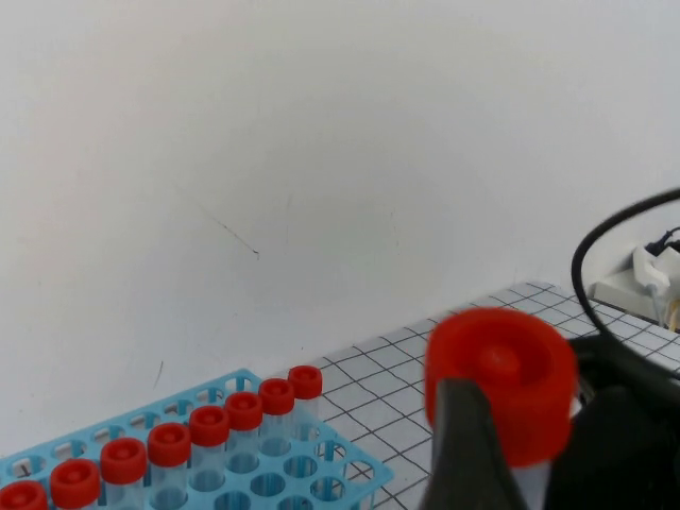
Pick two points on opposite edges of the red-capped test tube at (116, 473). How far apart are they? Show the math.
Physical size ≈ 2.5 cm
Opposite edges: (101, 473), (143, 473)
Size in the image = 143 − 101 = 42 px
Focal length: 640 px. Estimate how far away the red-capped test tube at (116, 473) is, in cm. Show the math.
Distance = focal length × physical size / size in the image = 640 × 2.5 / 42 = 38.1 cm
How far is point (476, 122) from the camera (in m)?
0.794
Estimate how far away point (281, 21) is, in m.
0.569
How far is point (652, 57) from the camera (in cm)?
101.0
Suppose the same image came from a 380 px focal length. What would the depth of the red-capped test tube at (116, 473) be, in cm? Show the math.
Distance = focal length × physical size / size in the image = 380 × 2.5 / 42 = 22.6 cm
